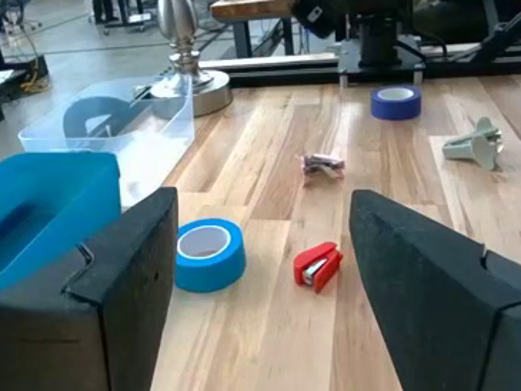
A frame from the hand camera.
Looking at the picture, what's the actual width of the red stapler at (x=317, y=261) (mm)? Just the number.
26
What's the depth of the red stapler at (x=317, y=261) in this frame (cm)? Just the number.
35.0
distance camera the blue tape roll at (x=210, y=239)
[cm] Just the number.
37.9
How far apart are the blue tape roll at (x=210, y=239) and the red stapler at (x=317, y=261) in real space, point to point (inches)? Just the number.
3.5
